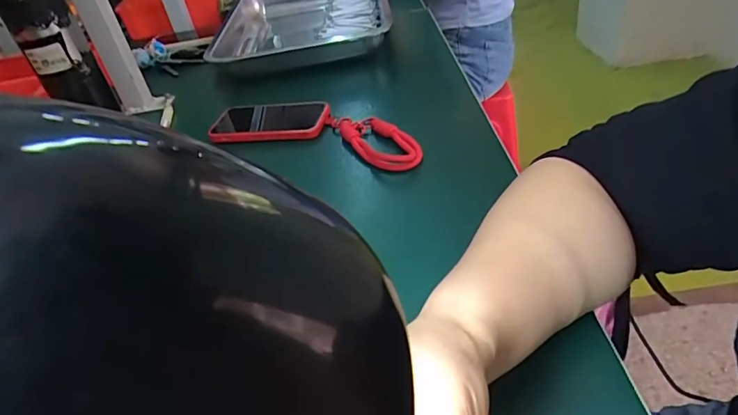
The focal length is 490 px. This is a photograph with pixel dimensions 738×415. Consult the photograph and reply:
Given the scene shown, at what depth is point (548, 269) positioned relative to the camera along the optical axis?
0.832 ft

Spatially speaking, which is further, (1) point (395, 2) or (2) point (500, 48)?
(2) point (500, 48)

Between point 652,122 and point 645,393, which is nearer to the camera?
point 652,122

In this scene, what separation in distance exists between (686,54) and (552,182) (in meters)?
2.288

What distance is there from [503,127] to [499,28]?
0.262 m

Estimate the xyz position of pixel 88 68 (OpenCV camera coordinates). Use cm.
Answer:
(-31.3, -15.5, 55.0)

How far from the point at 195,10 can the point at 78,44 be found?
459 millimetres

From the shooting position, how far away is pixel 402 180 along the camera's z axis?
18.13 inches

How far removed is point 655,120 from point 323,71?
0.480m

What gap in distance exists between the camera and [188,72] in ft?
2.517

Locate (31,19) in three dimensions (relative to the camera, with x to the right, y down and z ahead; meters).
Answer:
(-0.342, -0.190, 0.499)

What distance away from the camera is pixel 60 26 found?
51.0cm

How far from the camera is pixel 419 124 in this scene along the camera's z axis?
2.686 ft

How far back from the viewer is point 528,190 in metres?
0.301

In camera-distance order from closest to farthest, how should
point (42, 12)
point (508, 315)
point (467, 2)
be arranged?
point (508, 315), point (42, 12), point (467, 2)

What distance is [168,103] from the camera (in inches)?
26.10

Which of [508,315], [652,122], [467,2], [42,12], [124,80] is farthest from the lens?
[467,2]

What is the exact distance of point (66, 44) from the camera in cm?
52.2

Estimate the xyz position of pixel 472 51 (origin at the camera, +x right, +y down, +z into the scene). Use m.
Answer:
(0.226, -0.340, 1.077)

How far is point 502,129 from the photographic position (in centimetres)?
122.6

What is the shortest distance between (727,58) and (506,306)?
248.5 cm

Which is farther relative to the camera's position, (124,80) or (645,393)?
(645,393)

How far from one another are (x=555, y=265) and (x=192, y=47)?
716 millimetres
